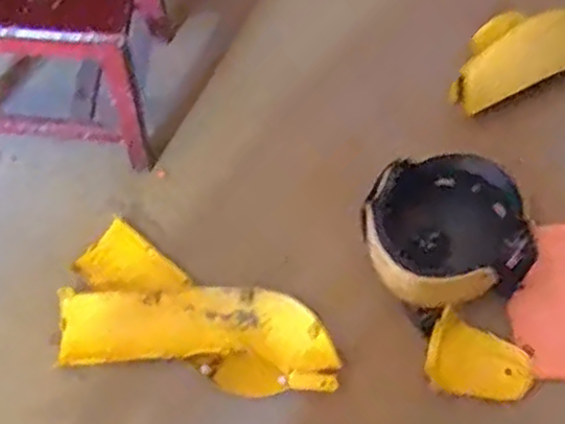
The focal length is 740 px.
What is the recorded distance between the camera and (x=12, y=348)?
104.1 centimetres

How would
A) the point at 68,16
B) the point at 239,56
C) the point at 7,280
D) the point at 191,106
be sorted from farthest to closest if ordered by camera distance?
the point at 239,56 → the point at 191,106 → the point at 7,280 → the point at 68,16

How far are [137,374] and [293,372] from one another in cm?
21.9

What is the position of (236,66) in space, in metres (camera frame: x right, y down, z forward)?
(-0.082, -0.261, 1.328)

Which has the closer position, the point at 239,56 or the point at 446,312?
the point at 446,312

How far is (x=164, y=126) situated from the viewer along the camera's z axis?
118.3 centimetres

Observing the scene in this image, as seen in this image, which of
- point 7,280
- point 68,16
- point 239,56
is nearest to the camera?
point 68,16

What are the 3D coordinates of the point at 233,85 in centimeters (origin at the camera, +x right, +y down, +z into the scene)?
(-8.5, -22.0, 128.5)

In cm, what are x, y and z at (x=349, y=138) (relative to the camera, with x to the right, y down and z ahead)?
(10.6, -11.7, 117.0)

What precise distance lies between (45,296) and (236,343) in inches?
11.38

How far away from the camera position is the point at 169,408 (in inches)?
39.91

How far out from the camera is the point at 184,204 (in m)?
1.115

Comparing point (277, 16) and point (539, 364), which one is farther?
point (277, 16)

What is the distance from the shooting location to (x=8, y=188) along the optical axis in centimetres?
111.4

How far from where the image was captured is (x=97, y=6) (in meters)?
0.971

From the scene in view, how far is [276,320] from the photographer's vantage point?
102.5 cm

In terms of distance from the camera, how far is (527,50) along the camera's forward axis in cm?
117.8

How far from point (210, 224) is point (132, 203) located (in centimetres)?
12.2

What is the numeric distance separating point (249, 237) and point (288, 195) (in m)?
0.089

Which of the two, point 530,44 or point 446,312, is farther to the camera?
point 530,44

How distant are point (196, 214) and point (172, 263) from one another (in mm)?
83

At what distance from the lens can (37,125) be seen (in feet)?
3.600

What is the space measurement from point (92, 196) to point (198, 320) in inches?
9.91
